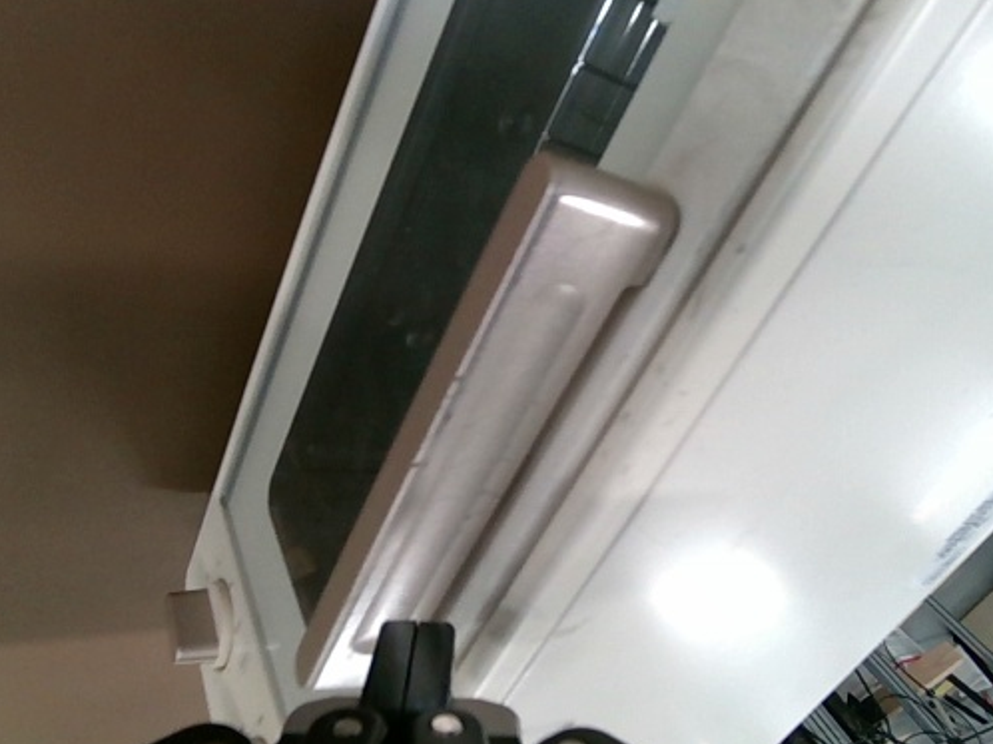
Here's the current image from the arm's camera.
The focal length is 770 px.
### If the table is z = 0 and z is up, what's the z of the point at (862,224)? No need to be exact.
Its height is 21 centimetres.

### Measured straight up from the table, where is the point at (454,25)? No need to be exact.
It's 7 centimetres up.

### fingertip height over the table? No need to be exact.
The tips are 21 centimetres up.

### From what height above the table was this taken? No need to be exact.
It's 28 centimetres up.

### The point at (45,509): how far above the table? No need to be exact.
Its height is 0 centimetres.

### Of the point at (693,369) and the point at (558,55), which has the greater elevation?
The point at (693,369) is higher.

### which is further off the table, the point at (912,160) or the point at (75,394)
It's the point at (912,160).

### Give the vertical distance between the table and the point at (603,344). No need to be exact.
It's 19 centimetres up.

